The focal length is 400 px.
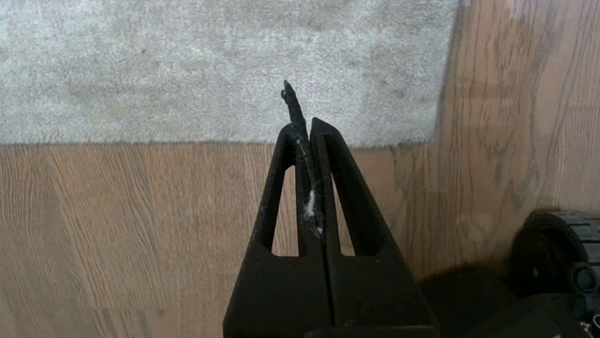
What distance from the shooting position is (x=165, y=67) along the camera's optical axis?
0.430m

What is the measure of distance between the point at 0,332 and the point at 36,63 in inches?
18.39

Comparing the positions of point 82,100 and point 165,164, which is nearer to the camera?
point 82,100

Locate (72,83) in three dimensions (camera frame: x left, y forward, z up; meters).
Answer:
(0.256, 0.435, 0.096)

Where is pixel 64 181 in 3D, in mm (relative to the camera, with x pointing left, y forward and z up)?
(303, 501, -16)

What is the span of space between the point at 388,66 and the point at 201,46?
19.9 cm

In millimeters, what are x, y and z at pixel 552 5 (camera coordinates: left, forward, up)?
(-259, 425, 169)

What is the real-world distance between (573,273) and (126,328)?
23.54 inches

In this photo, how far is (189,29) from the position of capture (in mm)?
413

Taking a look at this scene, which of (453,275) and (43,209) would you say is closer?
(43,209)

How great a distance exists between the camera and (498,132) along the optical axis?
0.489 metres

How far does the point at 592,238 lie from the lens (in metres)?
0.444

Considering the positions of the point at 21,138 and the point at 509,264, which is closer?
the point at 21,138

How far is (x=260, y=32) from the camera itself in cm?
41.6

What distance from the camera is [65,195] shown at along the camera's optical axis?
510 millimetres

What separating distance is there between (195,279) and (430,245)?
33.0 centimetres

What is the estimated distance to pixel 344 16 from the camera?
0.410m

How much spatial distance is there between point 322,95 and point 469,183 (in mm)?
224

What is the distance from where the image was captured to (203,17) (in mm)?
408

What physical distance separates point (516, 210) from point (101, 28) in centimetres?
54.3

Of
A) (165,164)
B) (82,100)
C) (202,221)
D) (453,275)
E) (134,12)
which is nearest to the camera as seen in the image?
(134,12)

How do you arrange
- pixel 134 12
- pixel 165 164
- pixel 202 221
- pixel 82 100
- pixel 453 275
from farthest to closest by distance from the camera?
pixel 453 275 > pixel 202 221 > pixel 165 164 > pixel 82 100 > pixel 134 12

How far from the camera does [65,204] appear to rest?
517 mm
